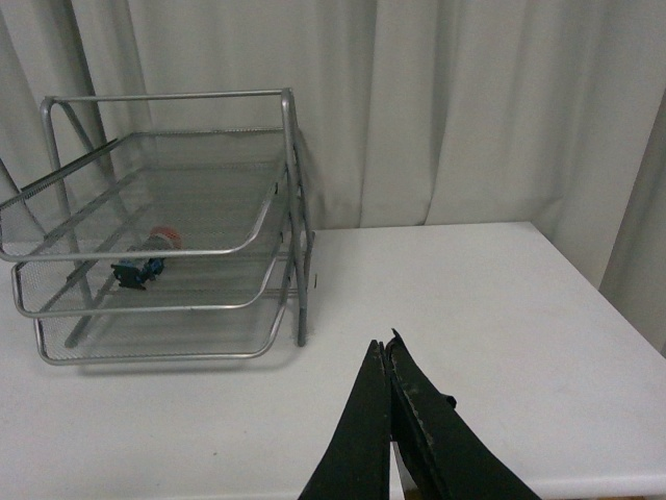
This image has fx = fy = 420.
For the point at <647, 73> and the point at <33, 306>, which is farther from the camera? Reply in plain English.
The point at <647, 73>, by depth.

Estimate the camera's range to the point at <642, 172>. [centimeters] Reply in plain English.
It's 62.8cm away.

Can you tell if the point at <226, 250> is more than 90cm away from the camera? True or false?
False.

Depth to the point at <329, 92>, please. [centimeters] Reply in plain English.
The camera is 61.4cm from the point at <329, 92>.

Between the point at <386, 43> and the point at <33, 306>, what's the distance in centimeters? Reply in plain English.
Just about 53.9cm.

